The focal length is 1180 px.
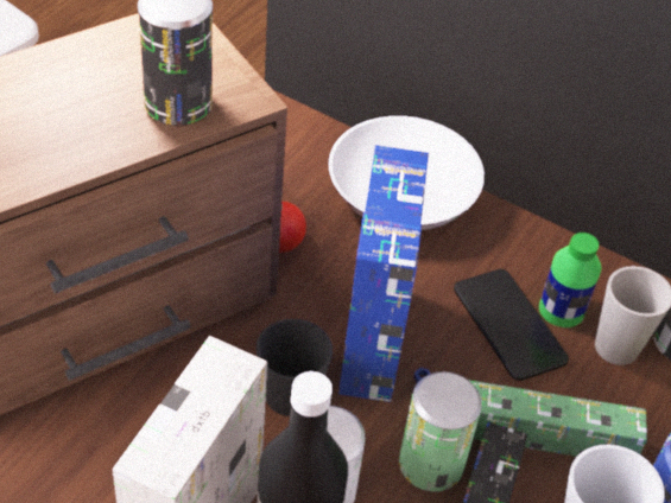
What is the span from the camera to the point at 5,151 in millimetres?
1083

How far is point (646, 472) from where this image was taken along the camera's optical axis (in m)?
1.128

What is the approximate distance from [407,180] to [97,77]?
32.4 cm

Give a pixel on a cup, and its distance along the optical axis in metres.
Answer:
(291, 357), 1.264 metres

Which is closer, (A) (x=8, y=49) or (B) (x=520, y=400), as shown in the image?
(B) (x=520, y=400)

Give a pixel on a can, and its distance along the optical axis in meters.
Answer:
(176, 52), 1.053 meters

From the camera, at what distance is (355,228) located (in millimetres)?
1441

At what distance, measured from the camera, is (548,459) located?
123.8cm

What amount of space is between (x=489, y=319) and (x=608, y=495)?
257 mm

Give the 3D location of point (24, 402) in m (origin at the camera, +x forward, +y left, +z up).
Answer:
(1.213, 0.323, -0.157)

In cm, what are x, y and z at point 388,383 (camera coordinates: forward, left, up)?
(124.6, -5.6, -14.0)

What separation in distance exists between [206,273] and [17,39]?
3.124 feet

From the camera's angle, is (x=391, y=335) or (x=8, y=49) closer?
(x=391, y=335)

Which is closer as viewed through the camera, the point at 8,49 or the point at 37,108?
the point at 37,108

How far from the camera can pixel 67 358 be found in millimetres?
1182

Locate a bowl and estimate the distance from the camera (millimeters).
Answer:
[444,169], 1499 millimeters

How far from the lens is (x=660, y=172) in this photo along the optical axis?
65.49 inches

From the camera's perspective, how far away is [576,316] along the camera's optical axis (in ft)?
4.421

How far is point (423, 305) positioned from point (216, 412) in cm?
43.2

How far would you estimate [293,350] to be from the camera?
125.7 centimetres

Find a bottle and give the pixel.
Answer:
[299,501]
